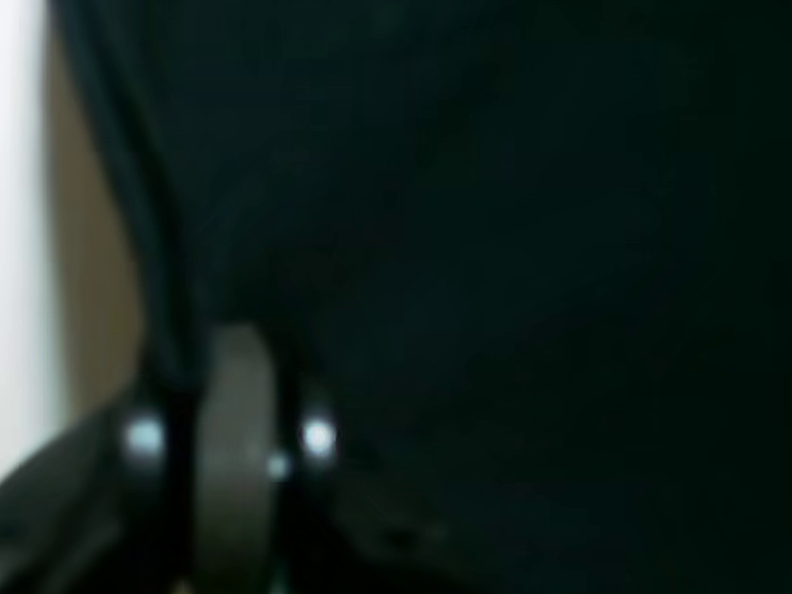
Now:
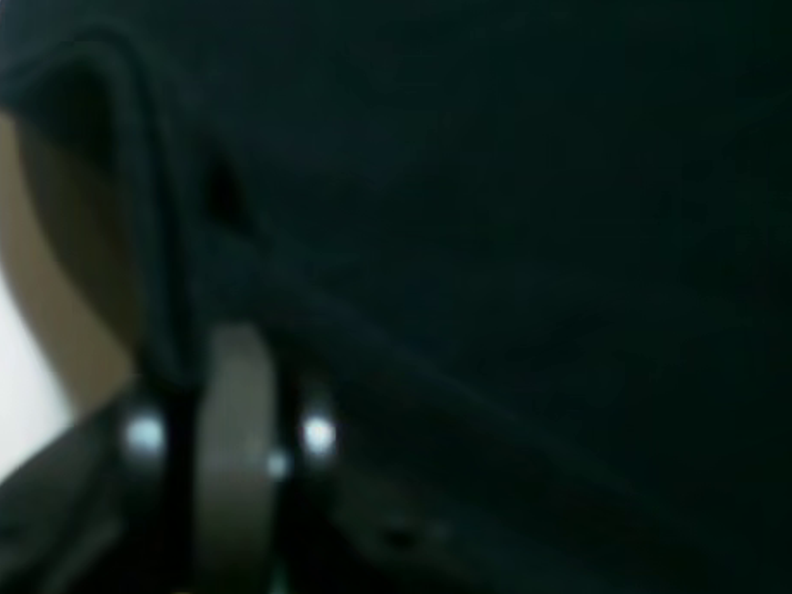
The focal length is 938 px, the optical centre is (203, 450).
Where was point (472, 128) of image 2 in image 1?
out of view
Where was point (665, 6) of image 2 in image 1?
out of view
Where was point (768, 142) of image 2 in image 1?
out of view
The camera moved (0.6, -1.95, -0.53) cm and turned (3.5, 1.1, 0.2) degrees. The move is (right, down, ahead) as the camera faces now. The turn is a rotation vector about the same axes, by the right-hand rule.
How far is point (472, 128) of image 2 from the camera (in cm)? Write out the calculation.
In image 1: out of view, so can't triangulate
Depth by eye ≈ 17.0 cm
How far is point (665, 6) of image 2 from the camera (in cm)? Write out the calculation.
In image 1: out of view, so can't triangulate
Depth by eye ≈ 17.7 cm
